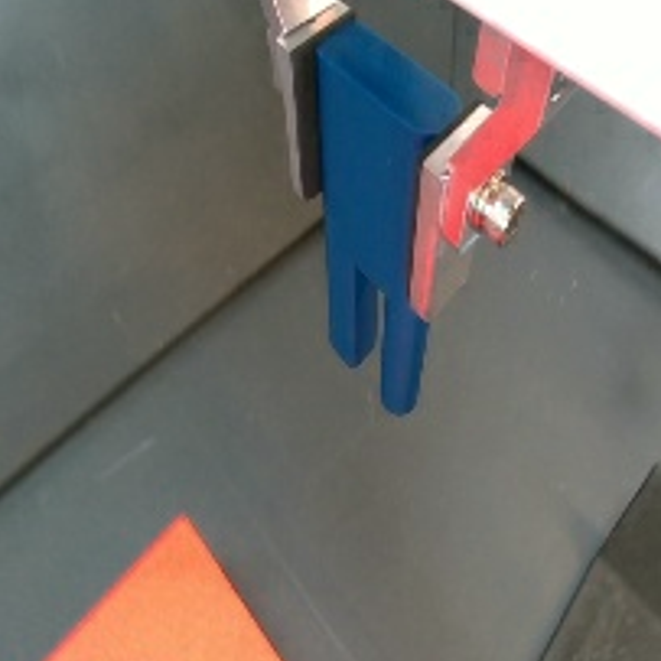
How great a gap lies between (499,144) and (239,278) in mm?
211

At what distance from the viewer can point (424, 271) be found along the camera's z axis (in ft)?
0.424

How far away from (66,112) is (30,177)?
0.096 feet

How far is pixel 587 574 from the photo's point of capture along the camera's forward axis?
0.717ft

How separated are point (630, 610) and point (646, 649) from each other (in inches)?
0.47

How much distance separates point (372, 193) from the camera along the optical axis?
0.138 metres

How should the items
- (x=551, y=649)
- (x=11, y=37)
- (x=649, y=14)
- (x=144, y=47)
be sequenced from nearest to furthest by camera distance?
(x=649, y=14) < (x=551, y=649) < (x=11, y=37) < (x=144, y=47)

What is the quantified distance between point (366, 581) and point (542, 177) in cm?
23.4

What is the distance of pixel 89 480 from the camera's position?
0.826 feet

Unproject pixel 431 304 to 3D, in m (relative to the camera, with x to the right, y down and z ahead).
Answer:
(0.027, -0.005, 0.136)

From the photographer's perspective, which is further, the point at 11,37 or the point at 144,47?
the point at 144,47

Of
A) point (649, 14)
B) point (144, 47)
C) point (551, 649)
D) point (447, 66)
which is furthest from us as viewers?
point (447, 66)

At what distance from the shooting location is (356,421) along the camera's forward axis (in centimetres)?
26.3

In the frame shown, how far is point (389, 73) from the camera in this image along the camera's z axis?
12.5cm

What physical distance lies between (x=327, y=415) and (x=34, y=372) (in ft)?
0.466

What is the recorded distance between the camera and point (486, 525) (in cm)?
23.6

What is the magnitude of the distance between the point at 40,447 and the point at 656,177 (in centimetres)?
35.9

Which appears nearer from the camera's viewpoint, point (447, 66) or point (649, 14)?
point (649, 14)

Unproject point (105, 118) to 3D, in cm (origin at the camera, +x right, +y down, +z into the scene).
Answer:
(-11.3, -8.0, 25.7)

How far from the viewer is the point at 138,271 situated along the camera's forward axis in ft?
0.880

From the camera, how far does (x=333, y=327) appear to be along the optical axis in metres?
0.194

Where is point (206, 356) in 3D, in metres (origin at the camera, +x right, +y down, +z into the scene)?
(-0.068, 0.011, 0.284)

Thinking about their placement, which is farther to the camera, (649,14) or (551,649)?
(551,649)
